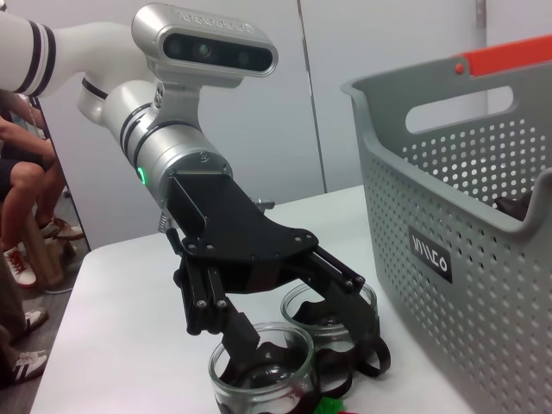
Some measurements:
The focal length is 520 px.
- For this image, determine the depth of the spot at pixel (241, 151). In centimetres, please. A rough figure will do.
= 85
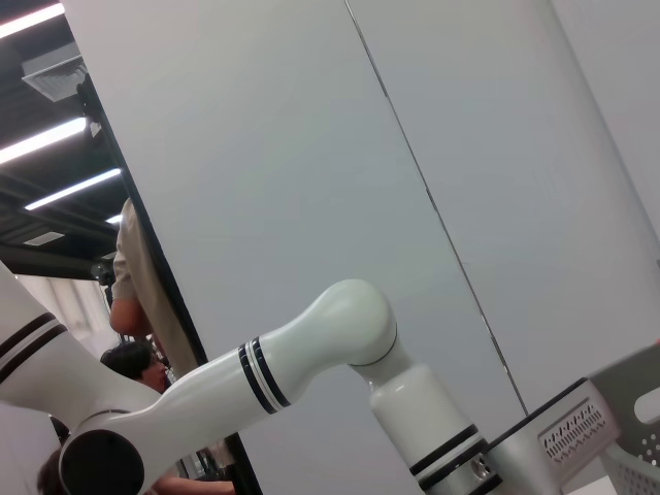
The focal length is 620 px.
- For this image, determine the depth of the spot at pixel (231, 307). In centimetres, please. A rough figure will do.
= 98
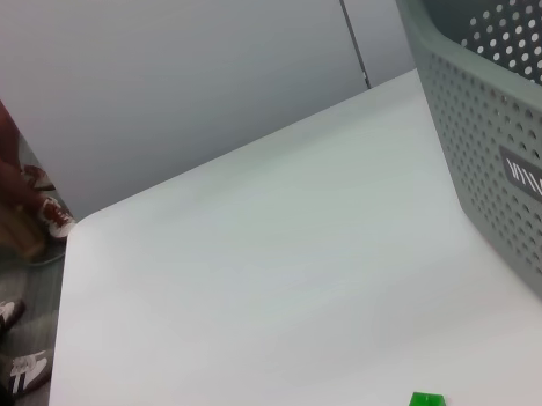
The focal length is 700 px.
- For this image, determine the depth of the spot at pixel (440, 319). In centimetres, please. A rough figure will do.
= 43
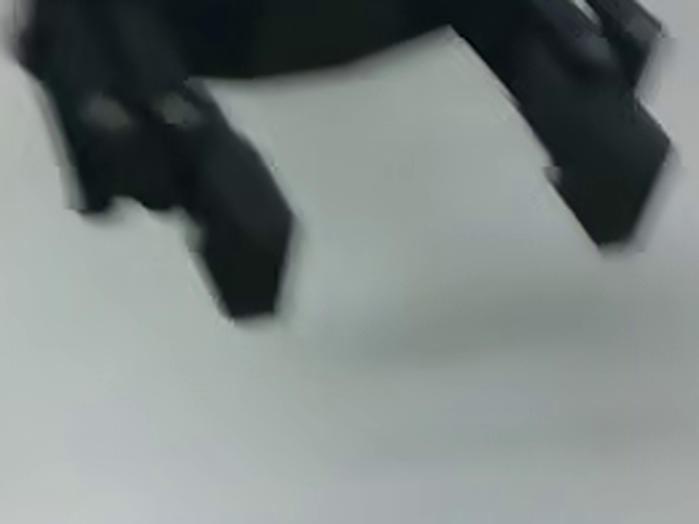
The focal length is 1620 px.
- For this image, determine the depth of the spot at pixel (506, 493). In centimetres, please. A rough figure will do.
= 40
